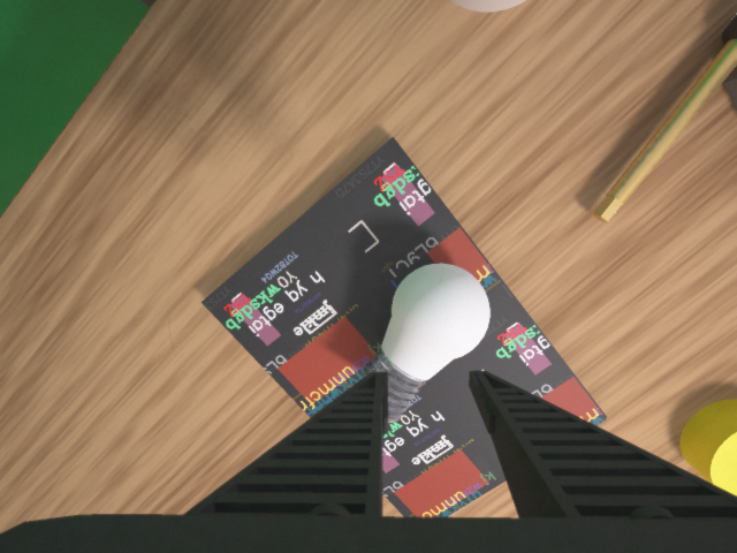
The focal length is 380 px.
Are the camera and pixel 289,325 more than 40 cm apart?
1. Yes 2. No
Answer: 2.
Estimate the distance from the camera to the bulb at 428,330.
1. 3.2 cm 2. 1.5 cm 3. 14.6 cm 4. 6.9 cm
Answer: 3.
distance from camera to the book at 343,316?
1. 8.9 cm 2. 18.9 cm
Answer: 2.
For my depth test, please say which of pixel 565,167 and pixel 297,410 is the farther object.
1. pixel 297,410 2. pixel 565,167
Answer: 1.
